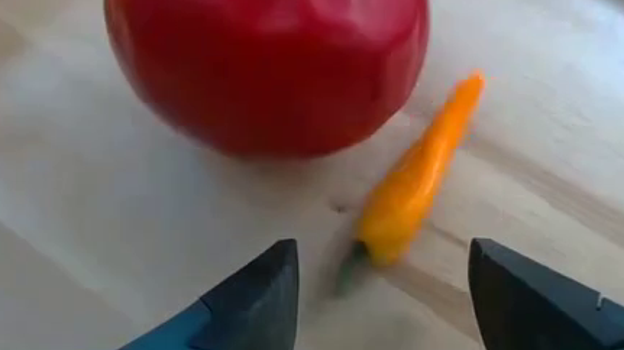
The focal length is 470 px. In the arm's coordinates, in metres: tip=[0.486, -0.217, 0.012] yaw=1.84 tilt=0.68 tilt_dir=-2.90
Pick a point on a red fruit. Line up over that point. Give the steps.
Red fruit: pixel (271, 48)
Going straight down, the gripper lands at: (390, 265)
Offset right in the picture ≈ -0.024 m
Offset up in the picture ≈ 0.028 m
Picture right, in the arm's axes = (cos(yaw), sin(yaw)) = (cos(1.84), sin(1.84)) = (-0.266, 0.964)
Picture up, in the arm's axes = (-sin(yaw), cos(yaw)) = (-0.964, -0.266)
Move = offset right × picture right + offset up × picture up = -0.024 × (-0.266, 0.964) + 0.028 × (-0.964, -0.266) = (-0.021, -0.031) m
New position = tip + move = (0.486, -0.217) + (-0.021, -0.031) = (0.465, -0.248) m
Length of the move = √((-0.021)² + (-0.031)²) = 0.037 m
Lined up to begin with (within 0.02 m)? 0.037 ≥ 0.02, so no
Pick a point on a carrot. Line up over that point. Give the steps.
Carrot: pixel (400, 201)
Going straight down, the gripper lands at: (390, 265)
Offset right in the picture ≈ 0.002 m
Offset up in the picture ≈ 0.014 m
Picture right, in the arm's axes = (cos(yaw), sin(yaw)) = (cos(1.84), sin(1.84)) = (-0.266, 0.964)
Picture up, in the arm's axes = (-sin(yaw), cos(yaw)) = (-0.964, -0.266)
Move = offset right × picture right + offset up × picture up = 0.002 × (-0.266, 0.964) + 0.014 × (-0.964, -0.266) = (-0.014, -0.002) m
New position = tip + move = (0.486, -0.217) + (-0.014, -0.002) = (0.472, -0.219) m
Length of the move = √((-0.014)² + (-0.002)²) = 0.014 m
Lined up to begin with (within 0.02 m)? 0.014 < 0.02, so yes
